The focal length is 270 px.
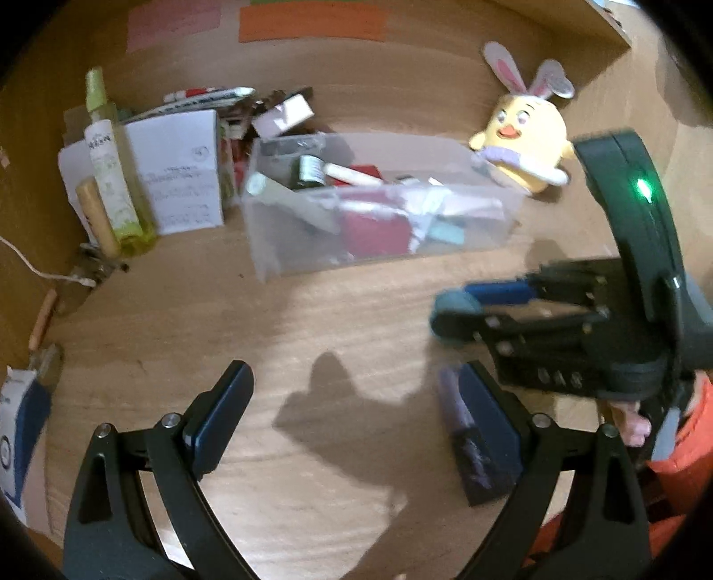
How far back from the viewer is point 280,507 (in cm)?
10.6

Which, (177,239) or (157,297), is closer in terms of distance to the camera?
(157,297)

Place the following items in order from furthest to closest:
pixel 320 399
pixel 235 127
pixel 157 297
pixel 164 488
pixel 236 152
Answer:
pixel 236 152 → pixel 235 127 → pixel 157 297 → pixel 320 399 → pixel 164 488

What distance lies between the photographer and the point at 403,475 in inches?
4.83

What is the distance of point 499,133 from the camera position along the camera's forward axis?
34.5 centimetres

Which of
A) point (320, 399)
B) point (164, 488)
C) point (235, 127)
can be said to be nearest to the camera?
point (164, 488)

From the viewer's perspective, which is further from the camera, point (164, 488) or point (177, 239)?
point (177, 239)

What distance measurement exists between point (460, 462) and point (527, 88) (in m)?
0.55

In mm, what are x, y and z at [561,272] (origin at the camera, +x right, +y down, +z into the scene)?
(146, -12, 155)

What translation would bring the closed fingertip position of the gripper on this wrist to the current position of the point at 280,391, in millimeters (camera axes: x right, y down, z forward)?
(-46, 27, 25)

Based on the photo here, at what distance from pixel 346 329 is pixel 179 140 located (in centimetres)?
24.1

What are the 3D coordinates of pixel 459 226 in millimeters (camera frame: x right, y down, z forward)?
(95, -58, 234)

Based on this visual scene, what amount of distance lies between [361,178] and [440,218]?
8.9 centimetres

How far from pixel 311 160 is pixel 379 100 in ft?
0.65

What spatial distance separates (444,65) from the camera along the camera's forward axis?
320mm

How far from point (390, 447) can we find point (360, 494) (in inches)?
1.27

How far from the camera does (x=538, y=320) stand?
113 millimetres

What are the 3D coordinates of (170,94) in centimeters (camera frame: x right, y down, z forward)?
(-26.3, -27.7, 24.6)

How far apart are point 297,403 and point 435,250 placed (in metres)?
0.18

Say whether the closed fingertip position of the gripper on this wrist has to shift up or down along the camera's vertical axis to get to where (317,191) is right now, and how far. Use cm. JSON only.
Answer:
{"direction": "up", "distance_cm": 10.0}

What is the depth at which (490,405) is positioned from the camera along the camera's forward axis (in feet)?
0.26

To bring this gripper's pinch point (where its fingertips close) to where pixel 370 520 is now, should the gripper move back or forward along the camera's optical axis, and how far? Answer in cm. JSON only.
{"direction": "back", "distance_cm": 2.7}

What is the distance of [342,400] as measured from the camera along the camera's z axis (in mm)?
154

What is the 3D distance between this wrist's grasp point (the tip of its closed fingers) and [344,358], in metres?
0.05

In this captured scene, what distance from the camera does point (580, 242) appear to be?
309 mm

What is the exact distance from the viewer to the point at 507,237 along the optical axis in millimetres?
290

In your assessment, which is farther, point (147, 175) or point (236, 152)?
point (236, 152)
